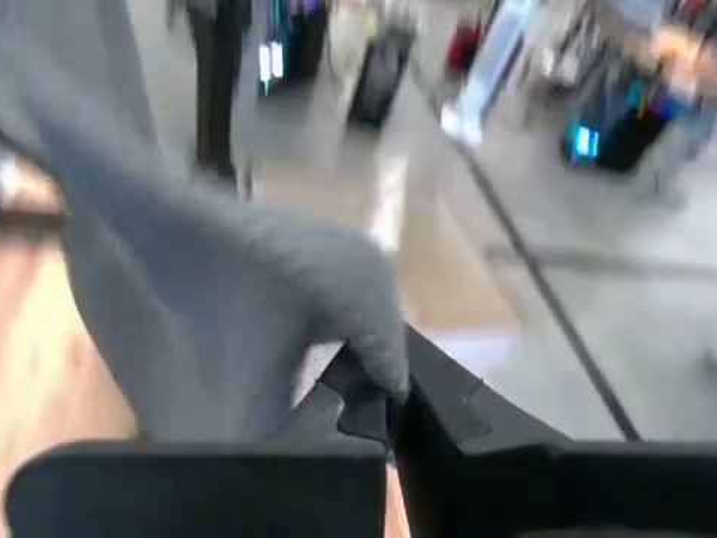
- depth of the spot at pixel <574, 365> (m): 2.04
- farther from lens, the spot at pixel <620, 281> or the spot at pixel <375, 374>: spot at pixel <620, 281>
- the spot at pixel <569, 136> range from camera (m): 3.58
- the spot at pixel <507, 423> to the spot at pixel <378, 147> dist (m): 2.97
